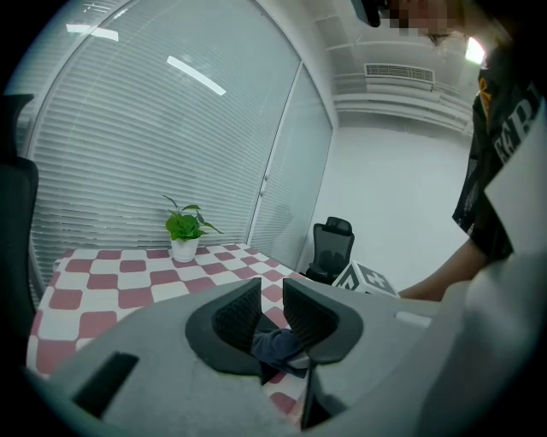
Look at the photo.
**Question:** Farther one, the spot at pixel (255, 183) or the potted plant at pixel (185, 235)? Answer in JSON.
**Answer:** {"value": "spot at pixel (255, 183)"}

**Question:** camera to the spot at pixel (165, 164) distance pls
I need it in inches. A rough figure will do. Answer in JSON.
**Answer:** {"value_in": 15}

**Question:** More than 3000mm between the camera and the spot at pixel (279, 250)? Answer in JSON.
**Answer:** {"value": false}

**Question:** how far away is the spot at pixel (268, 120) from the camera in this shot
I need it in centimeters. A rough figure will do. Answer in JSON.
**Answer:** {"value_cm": 71}

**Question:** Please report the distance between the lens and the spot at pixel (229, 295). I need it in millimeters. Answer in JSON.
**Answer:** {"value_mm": 76}

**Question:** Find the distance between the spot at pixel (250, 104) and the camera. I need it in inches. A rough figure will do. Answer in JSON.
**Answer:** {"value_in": 23}

